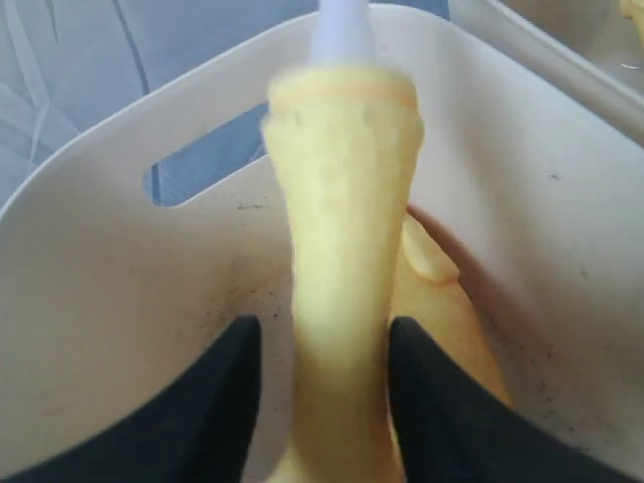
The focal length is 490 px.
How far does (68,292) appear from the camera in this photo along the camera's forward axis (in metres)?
0.182

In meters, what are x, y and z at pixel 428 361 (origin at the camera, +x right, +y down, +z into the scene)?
(0.020, 0.027, 0.094)

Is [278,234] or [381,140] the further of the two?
[278,234]

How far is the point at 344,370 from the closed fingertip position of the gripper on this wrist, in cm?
1.5

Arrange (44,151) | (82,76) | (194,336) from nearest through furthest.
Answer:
(194,336) < (82,76) < (44,151)

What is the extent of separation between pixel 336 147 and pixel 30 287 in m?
0.130

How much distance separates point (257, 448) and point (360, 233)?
0.585 ft

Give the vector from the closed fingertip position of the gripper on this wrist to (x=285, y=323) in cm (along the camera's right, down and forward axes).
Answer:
(-2.2, 2.6, 15.6)

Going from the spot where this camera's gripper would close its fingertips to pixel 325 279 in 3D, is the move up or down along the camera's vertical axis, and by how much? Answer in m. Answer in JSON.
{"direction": "up", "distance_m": 0.019}

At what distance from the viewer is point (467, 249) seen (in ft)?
0.774

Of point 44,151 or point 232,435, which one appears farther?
point 44,151

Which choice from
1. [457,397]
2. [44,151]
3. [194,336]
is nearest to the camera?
[457,397]

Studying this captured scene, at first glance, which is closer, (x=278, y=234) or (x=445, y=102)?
(x=445, y=102)

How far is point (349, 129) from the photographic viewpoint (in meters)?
0.097

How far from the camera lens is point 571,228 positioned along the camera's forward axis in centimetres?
15.5

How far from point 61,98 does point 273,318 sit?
0.747 feet

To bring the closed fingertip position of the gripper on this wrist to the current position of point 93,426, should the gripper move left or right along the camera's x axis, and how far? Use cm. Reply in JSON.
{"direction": "left", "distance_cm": 7.5}

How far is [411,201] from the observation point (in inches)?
10.32

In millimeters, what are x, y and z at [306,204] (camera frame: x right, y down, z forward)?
(-3, -3, 103)

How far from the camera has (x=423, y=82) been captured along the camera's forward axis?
191 mm

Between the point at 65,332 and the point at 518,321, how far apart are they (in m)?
0.184

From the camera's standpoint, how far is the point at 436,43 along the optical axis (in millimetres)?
175

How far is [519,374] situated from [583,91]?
0.457 ft

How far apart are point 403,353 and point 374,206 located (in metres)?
0.031

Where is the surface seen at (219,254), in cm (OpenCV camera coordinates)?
(-5.1, 1.8, 25.2)

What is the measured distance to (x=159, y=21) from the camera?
0.348m

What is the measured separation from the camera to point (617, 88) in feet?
0.432
